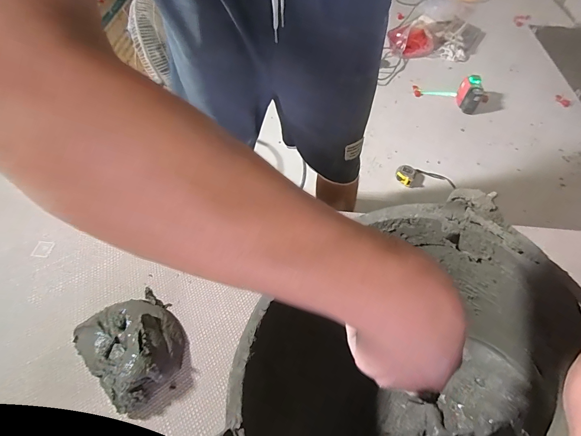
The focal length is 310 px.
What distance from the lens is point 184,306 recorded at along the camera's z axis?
57.2 cm

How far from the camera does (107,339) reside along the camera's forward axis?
1.666ft

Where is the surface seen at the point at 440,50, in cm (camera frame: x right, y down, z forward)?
(75.2, -83.5, 154.4)

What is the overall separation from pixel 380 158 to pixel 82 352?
1.08 metres

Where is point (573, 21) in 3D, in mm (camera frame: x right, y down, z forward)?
(1601, -1114, 1748)

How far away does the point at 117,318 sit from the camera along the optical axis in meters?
0.53

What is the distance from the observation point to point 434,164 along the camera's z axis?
118.9 cm

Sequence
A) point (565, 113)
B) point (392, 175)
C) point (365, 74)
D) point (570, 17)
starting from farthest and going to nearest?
point (570, 17) → point (565, 113) → point (392, 175) → point (365, 74)

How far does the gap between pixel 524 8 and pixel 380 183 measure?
1901 mm

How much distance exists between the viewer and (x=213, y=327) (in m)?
0.55

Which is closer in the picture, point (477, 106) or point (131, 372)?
point (131, 372)

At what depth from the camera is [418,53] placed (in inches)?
61.41

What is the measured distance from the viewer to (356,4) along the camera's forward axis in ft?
1.52

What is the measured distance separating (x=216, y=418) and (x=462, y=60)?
1.82 m

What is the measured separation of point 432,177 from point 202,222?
115.0cm

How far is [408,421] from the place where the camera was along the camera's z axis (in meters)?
0.43

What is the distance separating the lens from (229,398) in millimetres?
331

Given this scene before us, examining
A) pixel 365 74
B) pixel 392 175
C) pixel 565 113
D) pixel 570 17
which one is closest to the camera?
pixel 365 74

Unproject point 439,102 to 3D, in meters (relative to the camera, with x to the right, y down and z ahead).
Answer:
(0.665, -0.517, 1.378)

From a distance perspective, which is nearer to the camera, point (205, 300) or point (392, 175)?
point (205, 300)

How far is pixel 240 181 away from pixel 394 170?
3.664 ft

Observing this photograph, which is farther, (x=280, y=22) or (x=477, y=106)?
(x=477, y=106)

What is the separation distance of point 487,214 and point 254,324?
284mm
